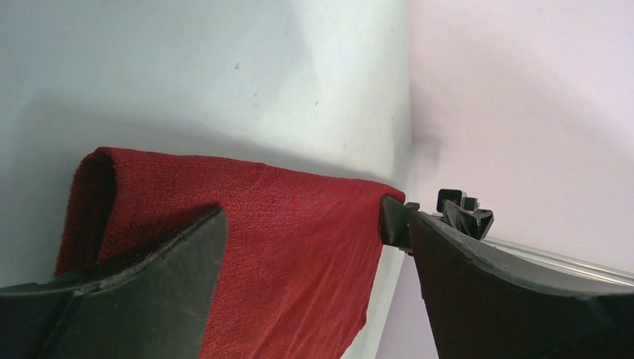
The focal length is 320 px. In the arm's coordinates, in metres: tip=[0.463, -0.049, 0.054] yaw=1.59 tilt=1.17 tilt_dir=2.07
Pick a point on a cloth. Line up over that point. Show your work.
Cloth: at (297, 271)
Going straight down, the gripper lands at: (251, 202)
Offset right in the image ≈ 0.054 m
Offset up in the image ≈ -0.088 m
Image right, in the arm's axes = (cos(yaw), sin(yaw)) = (cos(1.59), sin(1.59)) = (-0.019, 1.000)
Image up, in the arm's axes = (-sin(yaw), cos(yaw)) = (-1.000, -0.019)
Move = offset right × image right + offset up × image up = 0.054 × (-0.019, 1.000) + (-0.088) × (-1.000, -0.019) = (0.087, 0.056) m
New position = tip + move = (0.463, -0.049) + (0.087, 0.056) = (0.550, 0.007) m
Length of the move = √(0.087² + 0.056²) = 0.103 m
Lined up before the move (within 0.02 m)? 0.103 ≥ 0.02, so no
